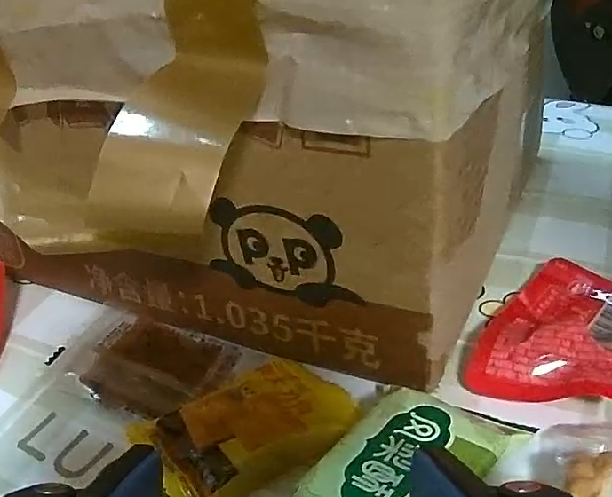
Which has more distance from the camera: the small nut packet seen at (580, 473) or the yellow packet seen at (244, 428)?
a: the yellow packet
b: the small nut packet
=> a
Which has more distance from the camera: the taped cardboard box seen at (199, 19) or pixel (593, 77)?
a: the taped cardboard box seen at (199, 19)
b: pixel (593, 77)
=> b
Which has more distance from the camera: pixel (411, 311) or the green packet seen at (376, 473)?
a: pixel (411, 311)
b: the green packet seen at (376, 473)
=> a
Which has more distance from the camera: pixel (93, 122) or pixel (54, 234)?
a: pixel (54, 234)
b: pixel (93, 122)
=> b
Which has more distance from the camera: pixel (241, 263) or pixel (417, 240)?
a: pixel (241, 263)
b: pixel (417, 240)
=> a
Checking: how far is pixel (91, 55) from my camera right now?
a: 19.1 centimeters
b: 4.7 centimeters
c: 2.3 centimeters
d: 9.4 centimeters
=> a
